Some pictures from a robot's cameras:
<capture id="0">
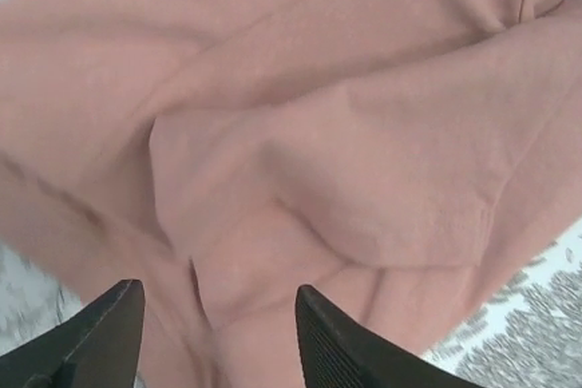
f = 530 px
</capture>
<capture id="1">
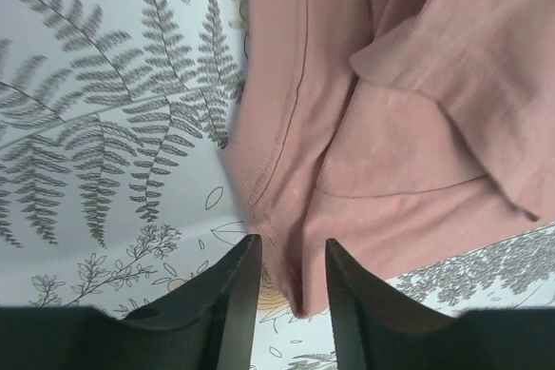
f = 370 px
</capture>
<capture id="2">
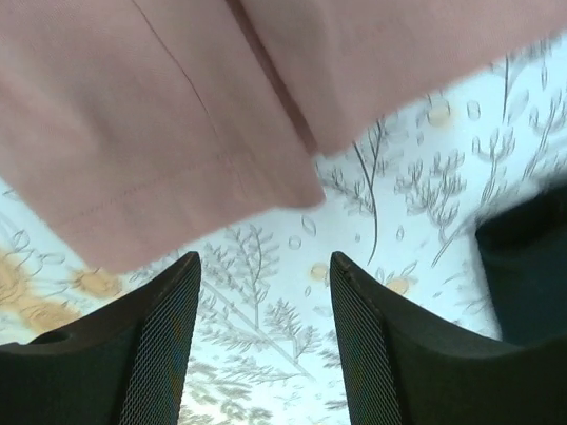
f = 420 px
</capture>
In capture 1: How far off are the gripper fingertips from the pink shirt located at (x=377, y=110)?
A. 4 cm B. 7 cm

B

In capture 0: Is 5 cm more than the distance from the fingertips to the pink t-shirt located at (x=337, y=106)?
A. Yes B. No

B

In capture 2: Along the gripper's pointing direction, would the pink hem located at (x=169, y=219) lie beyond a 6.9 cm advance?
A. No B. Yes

A

